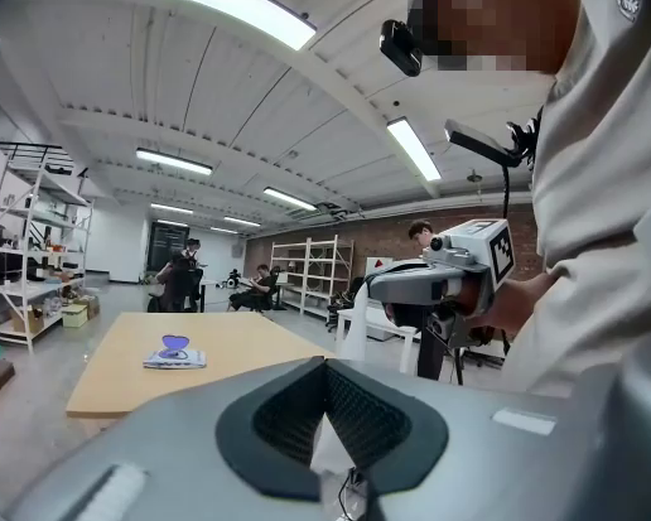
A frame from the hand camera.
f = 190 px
please estimate depth for the surface at (473, 201)
Reply in plain English.
2.61 m from the camera.

Give the 3D distance separating the surface at (287, 305) and the surface at (297, 323). Reply in plain English.
My estimate is 1.64 m.

which one closer to camera, the surface at (472, 155) or the surface at (198, 111)? Reply in plain English.
The surface at (198, 111) sits closer.

Give me the depth of the surface at (260, 240). Reply in plain English.
About 6.18 m from the camera.

Between the surface at (297, 323) and the surface at (290, 101), which is nearer the lens? Reply in plain English.
That would be the surface at (290, 101).

